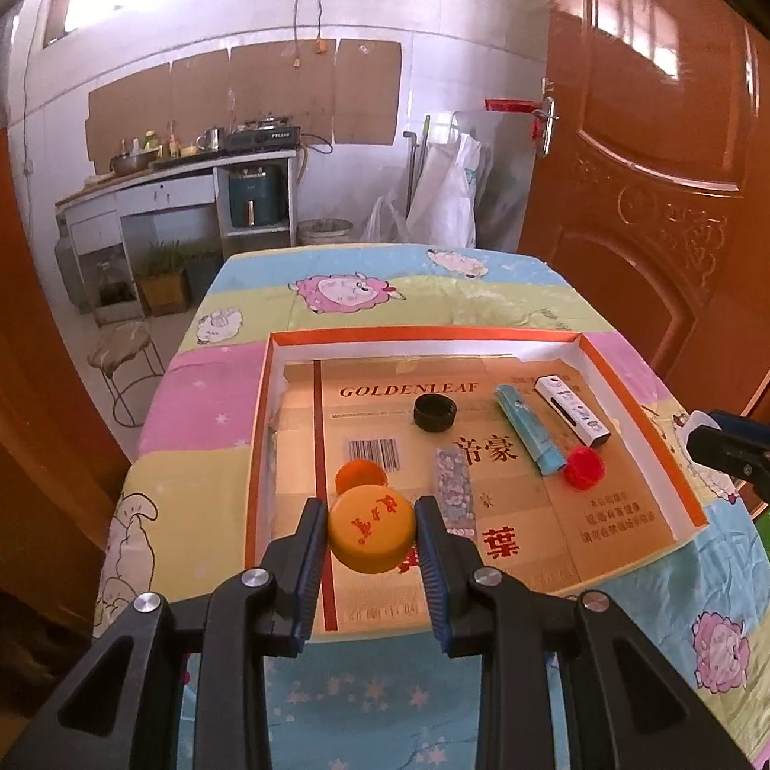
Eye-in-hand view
**Width across the black cap at (x=433, y=413), please.**
1.2 inches

**Not the pixel distance, the real one: how far is the black cap at (x=433, y=413) from the sheep-print cloth at (x=377, y=704)?**
7.4 inches

**Identify the one closer to the camera: the yellow bottle cap at (x=371, y=525) or the black cap at (x=433, y=413).**
the yellow bottle cap

